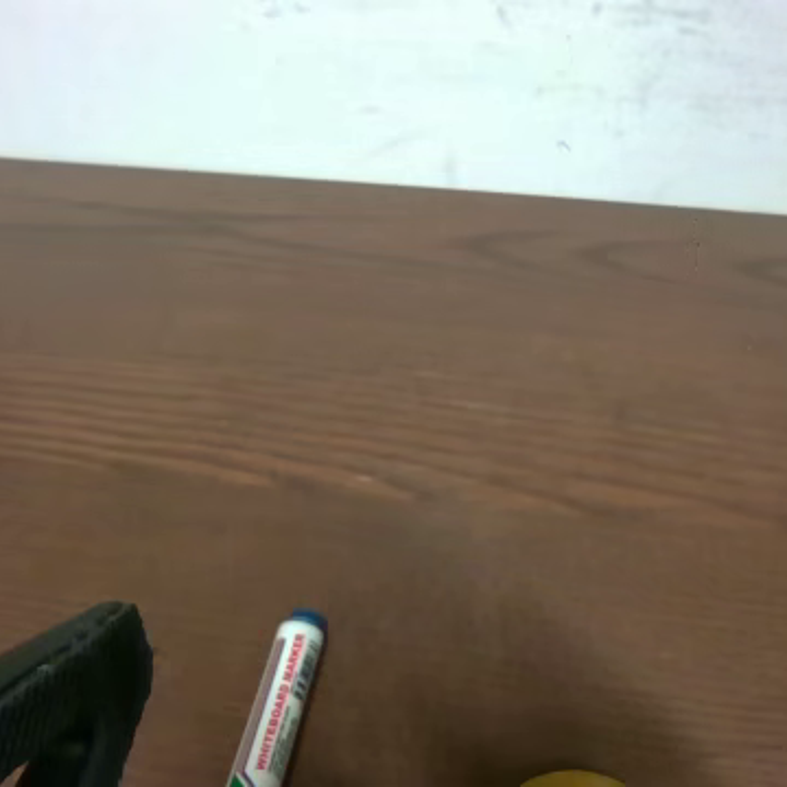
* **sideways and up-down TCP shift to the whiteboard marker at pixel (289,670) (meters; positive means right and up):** (-0.060, -0.111)
